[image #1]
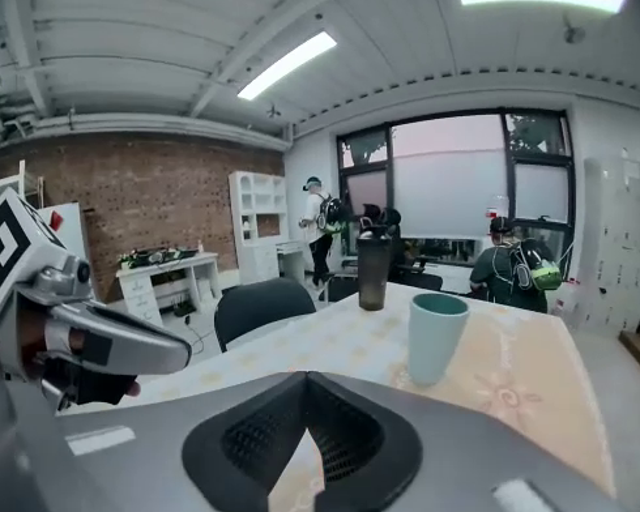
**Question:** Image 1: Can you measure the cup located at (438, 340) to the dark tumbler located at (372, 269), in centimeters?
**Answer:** 28 cm

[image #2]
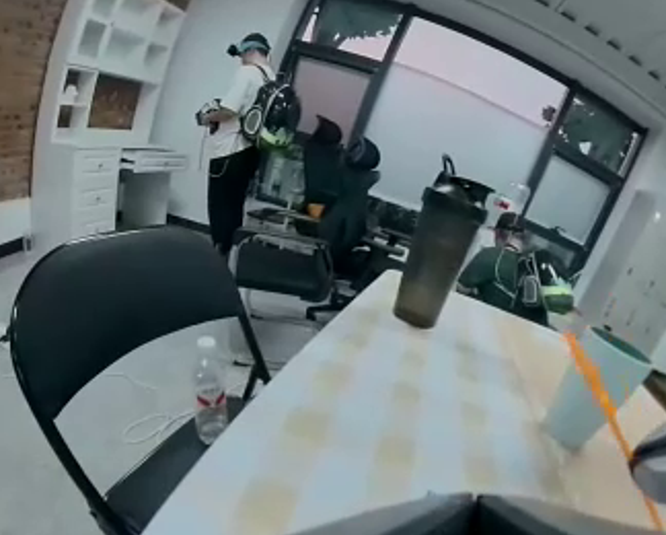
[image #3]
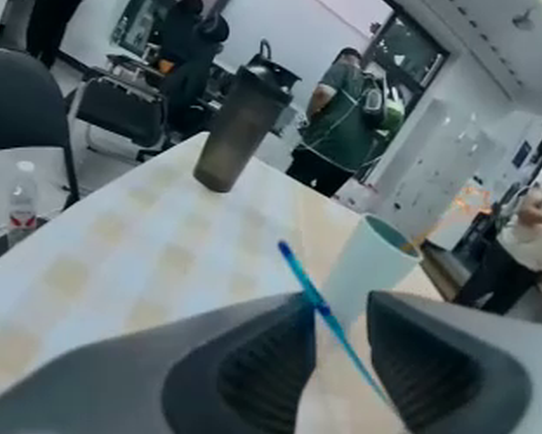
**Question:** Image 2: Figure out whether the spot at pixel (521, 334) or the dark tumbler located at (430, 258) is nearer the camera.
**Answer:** the dark tumbler located at (430, 258)

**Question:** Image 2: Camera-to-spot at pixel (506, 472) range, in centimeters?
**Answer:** 19 cm

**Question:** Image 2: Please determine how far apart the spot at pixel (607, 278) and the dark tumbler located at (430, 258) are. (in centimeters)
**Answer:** 283 cm

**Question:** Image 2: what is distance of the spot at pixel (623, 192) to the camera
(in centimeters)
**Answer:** 221 cm

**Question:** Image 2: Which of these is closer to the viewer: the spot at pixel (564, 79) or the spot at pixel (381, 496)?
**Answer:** the spot at pixel (381, 496)

